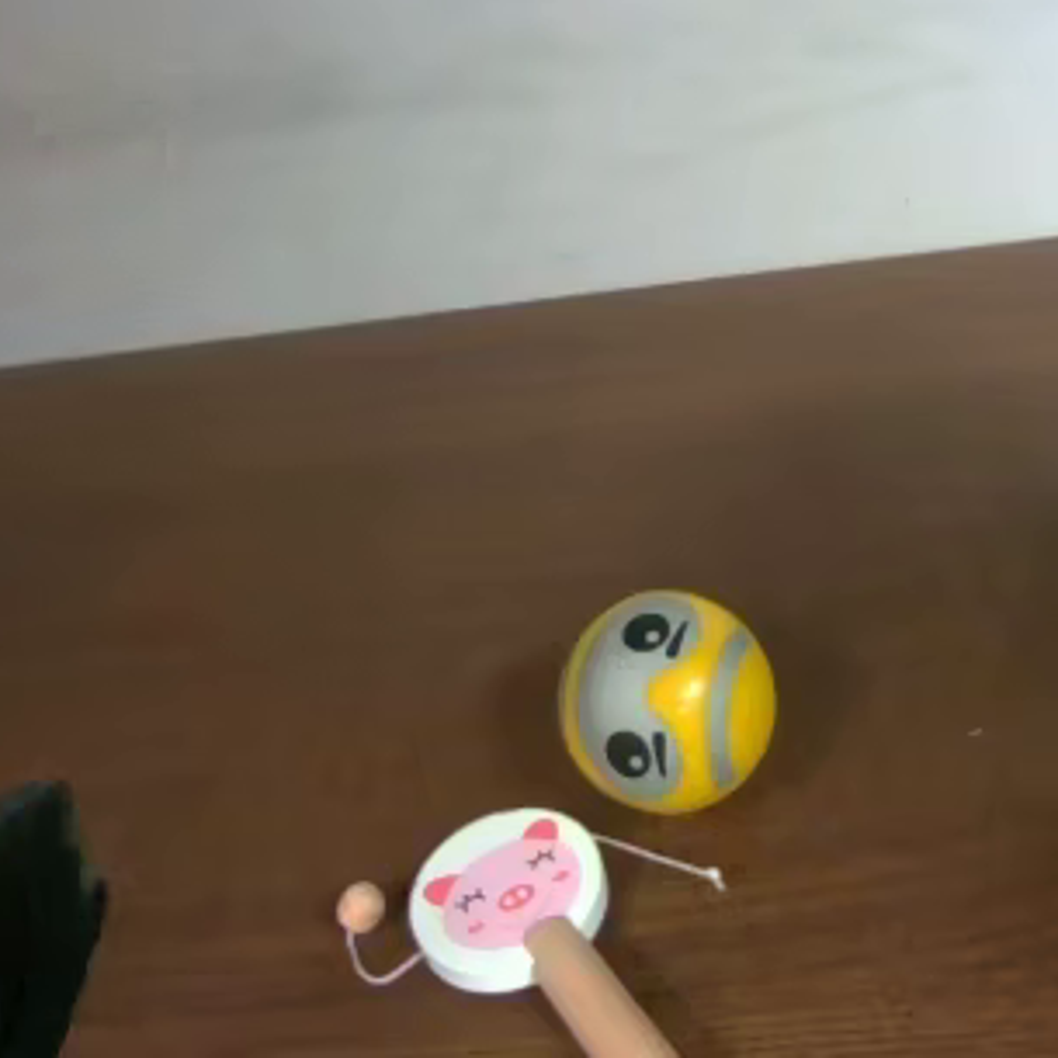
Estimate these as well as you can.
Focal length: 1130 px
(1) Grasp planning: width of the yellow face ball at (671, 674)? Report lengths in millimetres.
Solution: Width-wise, the yellow face ball at (671, 674) comes in at 56 millimetres.
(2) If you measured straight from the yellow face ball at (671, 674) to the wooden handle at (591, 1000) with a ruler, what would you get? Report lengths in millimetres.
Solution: The wooden handle at (591, 1000) lies at a distance from the yellow face ball at (671, 674) of about 76 millimetres.
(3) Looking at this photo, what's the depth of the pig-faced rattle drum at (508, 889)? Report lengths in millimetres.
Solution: The camera's distance to the pig-faced rattle drum at (508, 889) comes out to 283 millimetres.
